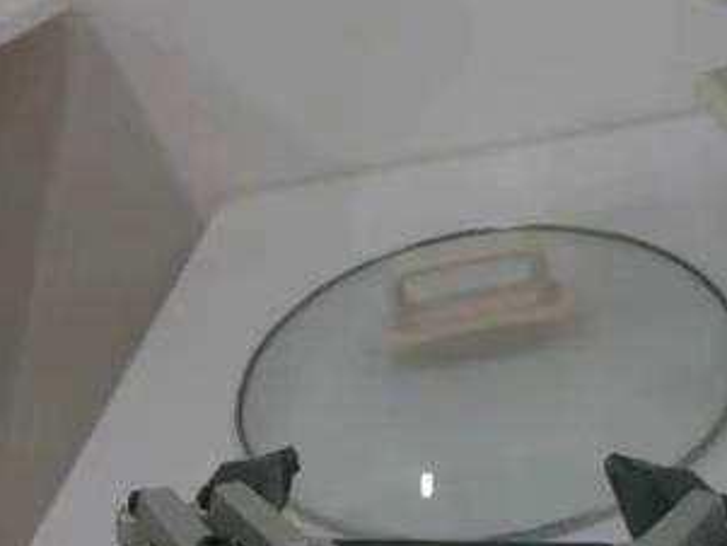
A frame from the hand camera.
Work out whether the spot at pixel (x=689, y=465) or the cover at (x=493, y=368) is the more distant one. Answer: cover at (x=493, y=368)
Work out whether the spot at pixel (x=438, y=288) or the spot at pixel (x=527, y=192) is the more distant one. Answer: spot at pixel (x=527, y=192)
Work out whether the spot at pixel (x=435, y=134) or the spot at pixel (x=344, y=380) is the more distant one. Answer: spot at pixel (x=435, y=134)
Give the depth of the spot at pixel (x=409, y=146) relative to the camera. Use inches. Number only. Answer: 28.3
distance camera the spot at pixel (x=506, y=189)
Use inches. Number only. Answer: 24.9
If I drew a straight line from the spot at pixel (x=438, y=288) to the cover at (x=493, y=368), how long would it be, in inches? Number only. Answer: 2.1
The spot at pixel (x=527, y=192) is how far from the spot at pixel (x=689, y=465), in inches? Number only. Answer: 12.4
